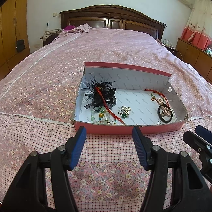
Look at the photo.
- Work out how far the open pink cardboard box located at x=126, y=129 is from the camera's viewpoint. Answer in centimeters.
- about 18.1 cm
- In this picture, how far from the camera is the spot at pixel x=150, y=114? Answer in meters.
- about 0.249 m
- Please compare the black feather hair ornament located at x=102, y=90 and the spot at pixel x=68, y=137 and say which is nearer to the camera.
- the spot at pixel x=68, y=137
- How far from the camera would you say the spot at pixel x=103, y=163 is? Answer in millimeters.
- about 165 mm
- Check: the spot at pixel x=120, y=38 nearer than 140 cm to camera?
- yes
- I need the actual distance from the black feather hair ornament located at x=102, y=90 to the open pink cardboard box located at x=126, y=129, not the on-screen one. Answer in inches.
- about 4.4 in
